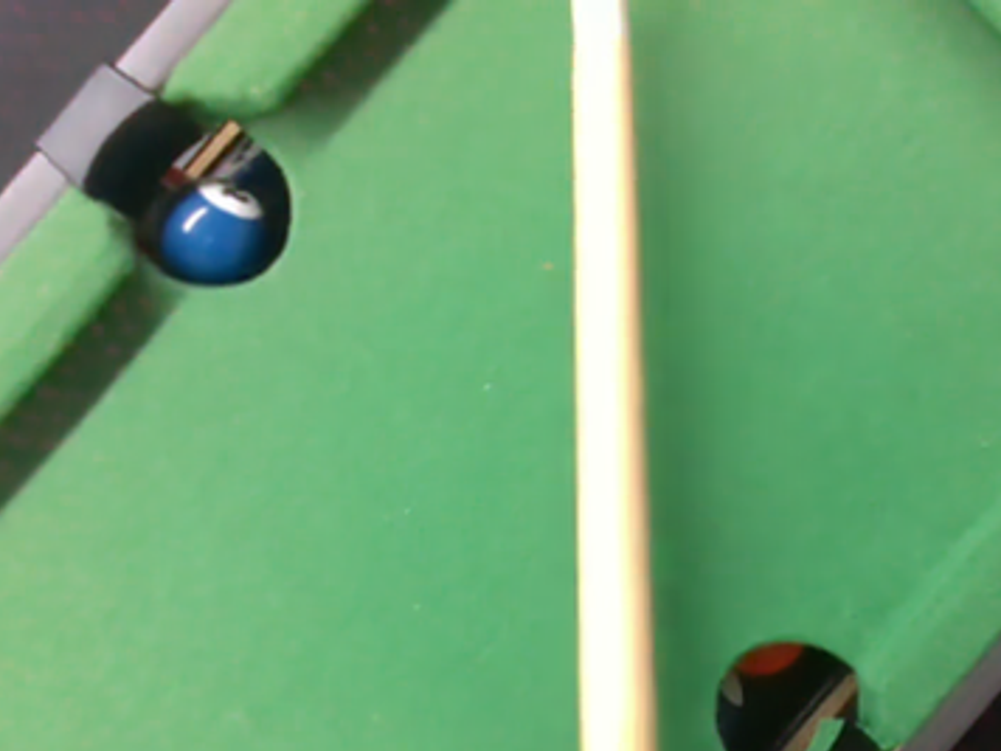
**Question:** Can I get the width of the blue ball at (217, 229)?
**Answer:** 2.3 centimetres

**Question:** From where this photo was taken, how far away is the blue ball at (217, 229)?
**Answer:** 28.3 centimetres

